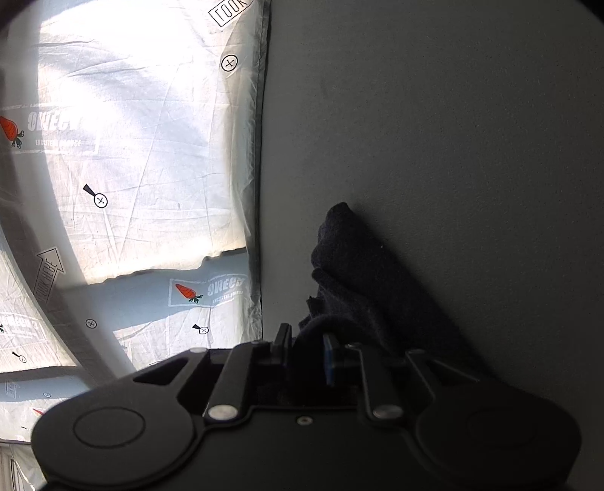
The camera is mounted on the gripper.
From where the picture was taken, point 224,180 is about 47.0 cm away.
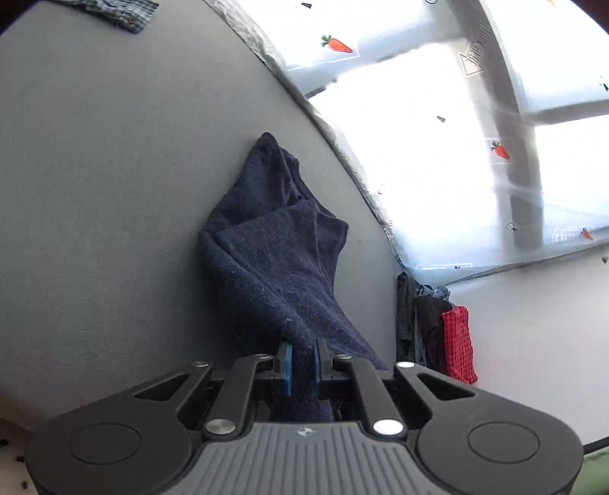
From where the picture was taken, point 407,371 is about 8.9 cm away.
